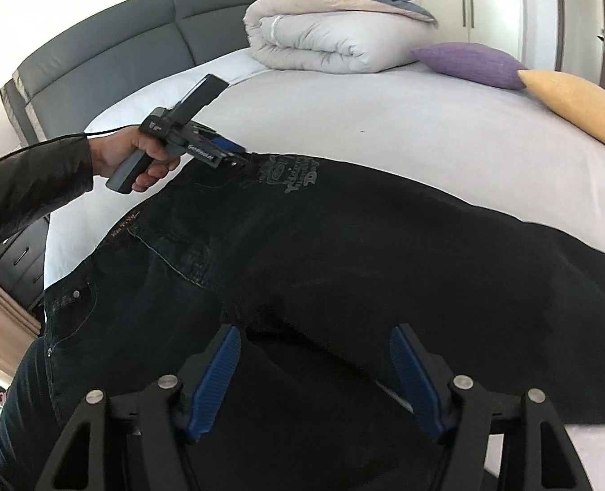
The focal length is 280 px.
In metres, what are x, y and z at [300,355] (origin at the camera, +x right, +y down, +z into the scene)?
(-0.002, 0.073, 0.174)

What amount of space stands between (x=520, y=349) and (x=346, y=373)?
0.404 feet

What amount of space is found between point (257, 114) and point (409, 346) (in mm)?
640

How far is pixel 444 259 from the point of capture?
196 mm

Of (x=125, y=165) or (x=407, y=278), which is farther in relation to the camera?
(x=125, y=165)

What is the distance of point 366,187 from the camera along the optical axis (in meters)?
0.285

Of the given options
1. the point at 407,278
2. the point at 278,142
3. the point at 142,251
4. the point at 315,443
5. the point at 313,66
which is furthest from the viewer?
the point at 313,66

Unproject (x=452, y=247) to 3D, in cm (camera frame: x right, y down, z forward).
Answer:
(12.4, 0.2, 20.3)

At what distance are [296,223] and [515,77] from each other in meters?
0.882

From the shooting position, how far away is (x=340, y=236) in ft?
0.778

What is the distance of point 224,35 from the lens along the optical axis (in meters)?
1.234

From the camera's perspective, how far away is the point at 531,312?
0.142 metres

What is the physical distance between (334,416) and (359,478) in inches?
1.71

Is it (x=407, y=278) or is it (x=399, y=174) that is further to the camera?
(x=399, y=174)

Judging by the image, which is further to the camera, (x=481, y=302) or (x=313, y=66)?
(x=313, y=66)

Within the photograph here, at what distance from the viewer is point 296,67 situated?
940mm

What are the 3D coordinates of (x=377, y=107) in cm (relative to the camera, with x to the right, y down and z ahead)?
(16.1, -30.2, 52.7)

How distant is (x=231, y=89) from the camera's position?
89.7 centimetres

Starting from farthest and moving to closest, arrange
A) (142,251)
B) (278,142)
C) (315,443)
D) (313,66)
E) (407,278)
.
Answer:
1. (313,66)
2. (278,142)
3. (142,251)
4. (407,278)
5. (315,443)

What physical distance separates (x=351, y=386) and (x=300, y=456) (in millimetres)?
56

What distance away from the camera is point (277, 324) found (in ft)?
0.620

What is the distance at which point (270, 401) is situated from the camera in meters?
0.153

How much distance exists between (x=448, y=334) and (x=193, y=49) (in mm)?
1671
